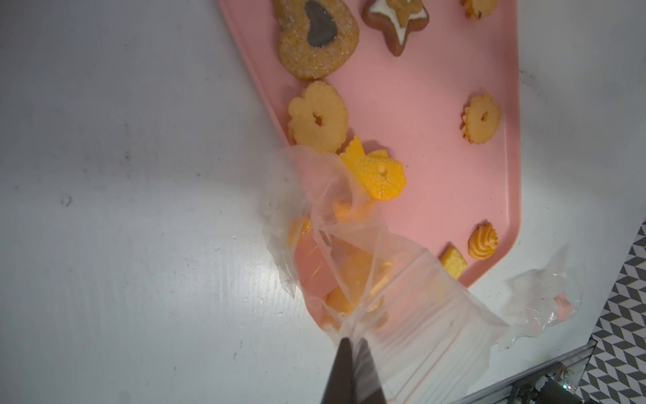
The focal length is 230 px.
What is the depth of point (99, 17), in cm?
10.7
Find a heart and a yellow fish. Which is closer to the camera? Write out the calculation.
Heart: at (315, 38), depth ≈ 13.8 cm
Yellow fish: at (381, 178), depth ≈ 16.7 cm
Depths: 13.8 < 16.7
Answer: heart
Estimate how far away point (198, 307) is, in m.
0.157
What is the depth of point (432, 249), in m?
0.240
